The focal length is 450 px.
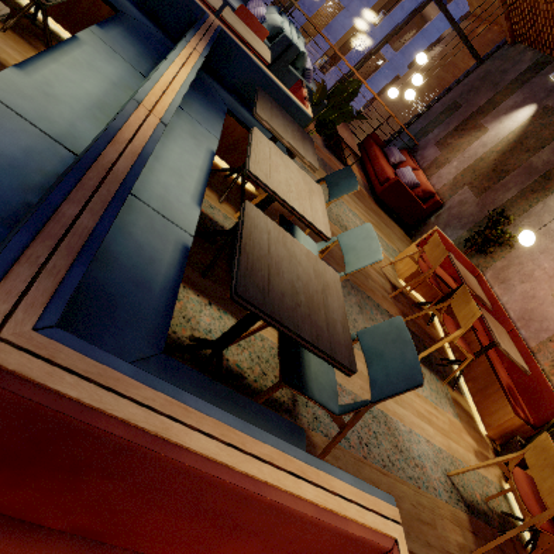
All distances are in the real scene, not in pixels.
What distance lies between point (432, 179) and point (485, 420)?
531 centimetres

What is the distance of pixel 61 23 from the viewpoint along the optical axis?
10.9 ft

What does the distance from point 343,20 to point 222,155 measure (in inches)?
959

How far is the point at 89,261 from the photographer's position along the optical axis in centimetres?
115

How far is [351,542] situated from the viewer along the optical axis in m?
1.28

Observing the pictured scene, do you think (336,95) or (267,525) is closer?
(267,525)

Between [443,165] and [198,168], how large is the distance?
734 cm

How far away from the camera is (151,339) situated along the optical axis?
166 cm

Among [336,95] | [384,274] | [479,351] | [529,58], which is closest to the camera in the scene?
[336,95]

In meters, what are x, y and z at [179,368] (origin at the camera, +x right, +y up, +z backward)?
(-0.32, -0.30, -1.67)

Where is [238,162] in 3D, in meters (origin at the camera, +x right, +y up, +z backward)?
(-0.33, 1.04, -4.02)

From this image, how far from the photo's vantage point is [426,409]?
4.11 metres

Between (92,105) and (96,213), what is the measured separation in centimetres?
126

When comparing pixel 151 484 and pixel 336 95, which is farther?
pixel 336 95

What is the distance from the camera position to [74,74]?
2.29m

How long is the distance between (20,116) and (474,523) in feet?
12.8

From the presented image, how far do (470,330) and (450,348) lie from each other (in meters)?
0.35

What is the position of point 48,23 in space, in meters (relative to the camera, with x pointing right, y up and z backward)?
(-1.65, 1.87, -3.32)

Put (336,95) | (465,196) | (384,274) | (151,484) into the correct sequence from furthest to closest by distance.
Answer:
(465,196), (384,274), (336,95), (151,484)

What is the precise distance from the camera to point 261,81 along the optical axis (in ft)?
12.9

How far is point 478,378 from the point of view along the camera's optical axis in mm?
5148

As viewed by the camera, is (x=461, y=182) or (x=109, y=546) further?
(x=461, y=182)

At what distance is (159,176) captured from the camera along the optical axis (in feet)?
7.54
